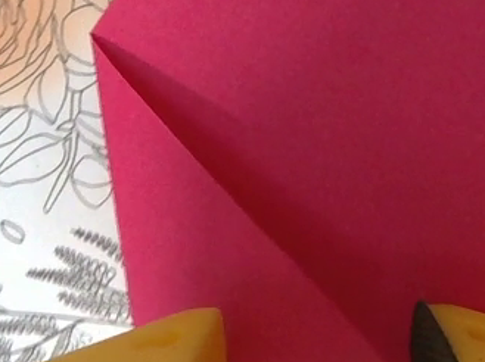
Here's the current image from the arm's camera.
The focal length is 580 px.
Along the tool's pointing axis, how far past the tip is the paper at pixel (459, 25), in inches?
0.8 inches
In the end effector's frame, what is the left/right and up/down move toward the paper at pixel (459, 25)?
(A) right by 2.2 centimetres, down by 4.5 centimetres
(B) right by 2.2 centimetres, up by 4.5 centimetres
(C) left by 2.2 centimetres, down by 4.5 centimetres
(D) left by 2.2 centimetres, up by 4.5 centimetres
(B) right by 2.2 centimetres, up by 4.5 centimetres
